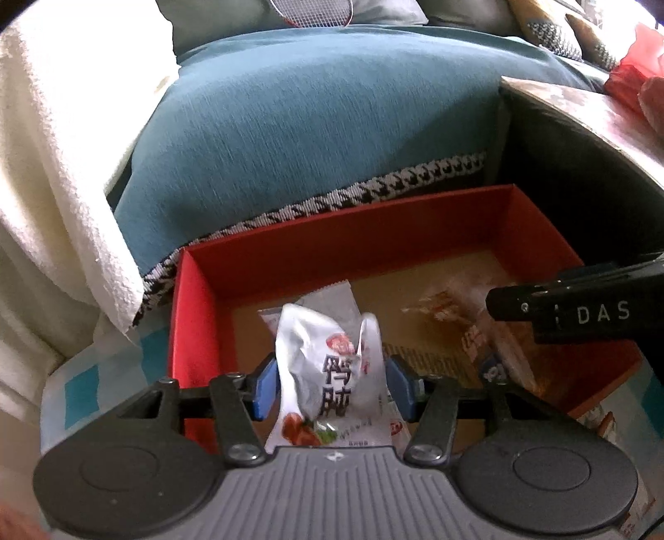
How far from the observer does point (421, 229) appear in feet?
0.791

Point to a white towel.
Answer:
[54,146]

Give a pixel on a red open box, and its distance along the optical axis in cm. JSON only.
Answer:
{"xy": [345, 233], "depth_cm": 22.7}

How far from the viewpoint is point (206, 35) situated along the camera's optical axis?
436mm

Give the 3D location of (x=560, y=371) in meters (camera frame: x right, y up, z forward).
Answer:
(0.163, -0.060, 0.172)

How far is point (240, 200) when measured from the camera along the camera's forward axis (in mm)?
197

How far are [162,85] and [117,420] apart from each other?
0.338 m

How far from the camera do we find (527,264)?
0.753 ft

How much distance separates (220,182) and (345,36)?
40.5cm

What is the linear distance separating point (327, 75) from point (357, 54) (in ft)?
0.195

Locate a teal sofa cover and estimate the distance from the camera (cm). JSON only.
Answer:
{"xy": [316, 137], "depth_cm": 19.6}

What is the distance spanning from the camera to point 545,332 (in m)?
0.099

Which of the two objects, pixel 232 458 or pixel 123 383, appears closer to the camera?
pixel 232 458

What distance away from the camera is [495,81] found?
230 mm

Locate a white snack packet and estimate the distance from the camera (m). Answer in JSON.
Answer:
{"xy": [332, 374], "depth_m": 0.139}

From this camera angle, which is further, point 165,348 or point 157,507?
point 165,348

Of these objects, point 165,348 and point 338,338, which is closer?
point 338,338

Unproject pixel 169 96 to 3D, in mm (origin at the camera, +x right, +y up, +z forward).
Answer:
(-157, 182, 224)

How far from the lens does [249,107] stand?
18.0cm

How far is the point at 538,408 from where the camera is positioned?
7.1cm

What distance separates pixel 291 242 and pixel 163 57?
35.1cm
